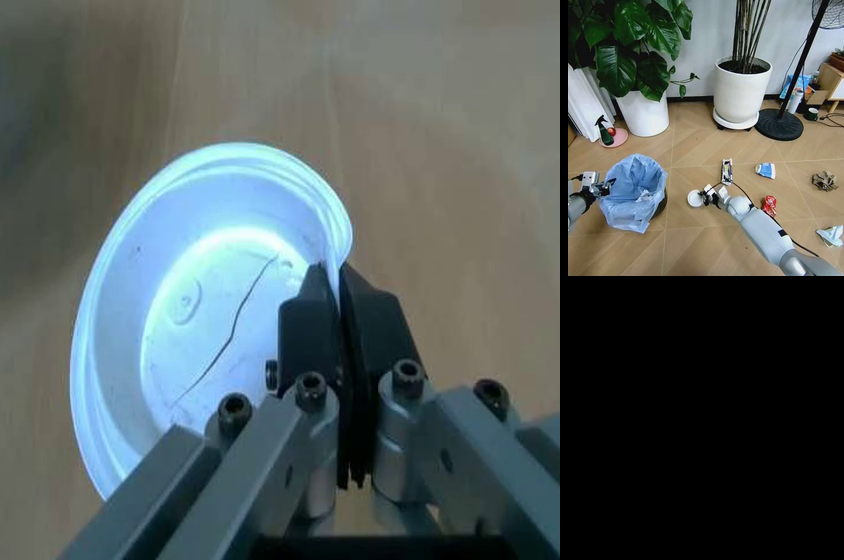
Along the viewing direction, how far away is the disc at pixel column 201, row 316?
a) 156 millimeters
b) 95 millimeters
a
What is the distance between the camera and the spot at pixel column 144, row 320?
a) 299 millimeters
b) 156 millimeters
b
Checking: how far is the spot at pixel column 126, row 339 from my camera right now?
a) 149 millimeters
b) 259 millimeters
a
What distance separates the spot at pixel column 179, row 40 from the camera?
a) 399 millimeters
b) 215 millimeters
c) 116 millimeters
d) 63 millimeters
a
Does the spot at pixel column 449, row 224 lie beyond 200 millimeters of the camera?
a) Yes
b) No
a
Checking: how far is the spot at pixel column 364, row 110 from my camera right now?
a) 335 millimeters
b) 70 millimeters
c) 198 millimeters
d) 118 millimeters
a
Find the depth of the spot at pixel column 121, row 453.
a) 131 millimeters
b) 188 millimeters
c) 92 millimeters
a
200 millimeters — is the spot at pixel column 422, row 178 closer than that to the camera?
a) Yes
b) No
b
